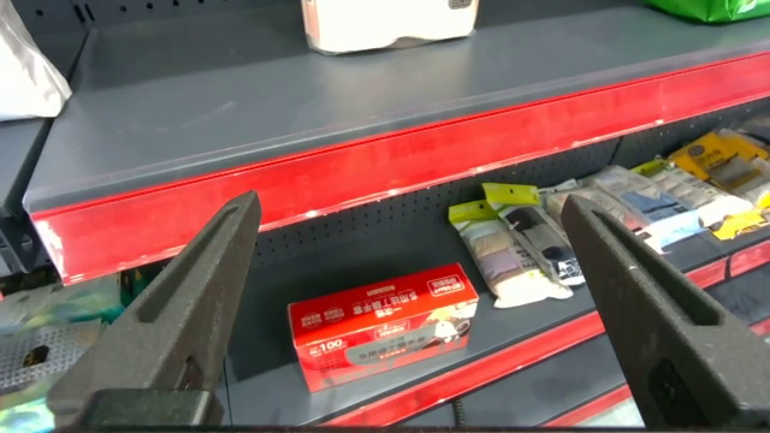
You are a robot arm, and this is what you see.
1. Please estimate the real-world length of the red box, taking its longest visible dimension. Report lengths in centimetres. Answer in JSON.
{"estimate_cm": 24.3}
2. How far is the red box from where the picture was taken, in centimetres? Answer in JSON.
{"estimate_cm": 49.6}
